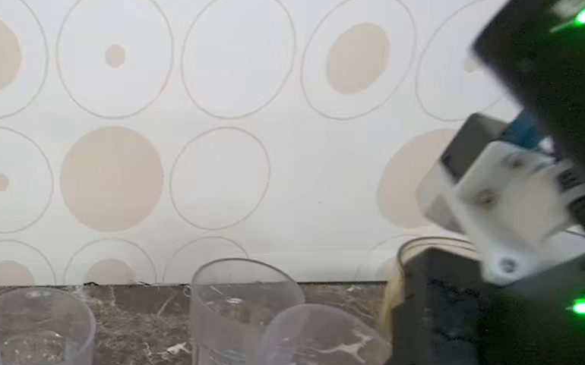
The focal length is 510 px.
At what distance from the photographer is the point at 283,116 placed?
1.771ft

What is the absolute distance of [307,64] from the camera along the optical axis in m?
0.528

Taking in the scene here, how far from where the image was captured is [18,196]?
1.523 ft

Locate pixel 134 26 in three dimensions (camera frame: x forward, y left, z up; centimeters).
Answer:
(45.2, 13.8, 12.7)

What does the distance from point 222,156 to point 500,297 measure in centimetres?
34.6

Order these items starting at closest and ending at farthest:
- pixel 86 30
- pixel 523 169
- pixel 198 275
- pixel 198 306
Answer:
pixel 523 169
pixel 198 306
pixel 198 275
pixel 86 30

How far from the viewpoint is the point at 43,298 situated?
13.15 inches

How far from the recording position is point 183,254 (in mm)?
558

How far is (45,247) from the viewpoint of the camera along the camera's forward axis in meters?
0.492

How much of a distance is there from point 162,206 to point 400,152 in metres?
0.248

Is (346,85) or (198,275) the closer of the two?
(198,275)

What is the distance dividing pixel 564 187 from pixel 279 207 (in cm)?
34.9

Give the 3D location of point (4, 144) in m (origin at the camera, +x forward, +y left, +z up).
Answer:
(0.442, 0.266, 0.040)

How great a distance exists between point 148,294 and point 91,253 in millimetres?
79

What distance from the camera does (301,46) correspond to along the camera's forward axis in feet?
1.701

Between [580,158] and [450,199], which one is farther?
[450,199]

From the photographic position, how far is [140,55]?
0.464m

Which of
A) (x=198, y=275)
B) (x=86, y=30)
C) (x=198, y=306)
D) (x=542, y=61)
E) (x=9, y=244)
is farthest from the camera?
(x=9, y=244)

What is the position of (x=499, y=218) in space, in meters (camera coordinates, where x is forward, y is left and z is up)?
(0.263, -0.083, -0.018)

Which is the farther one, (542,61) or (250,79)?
(250,79)

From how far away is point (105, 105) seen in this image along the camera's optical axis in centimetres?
46.8

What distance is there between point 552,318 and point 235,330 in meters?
0.207

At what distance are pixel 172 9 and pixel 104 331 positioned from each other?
0.895 feet
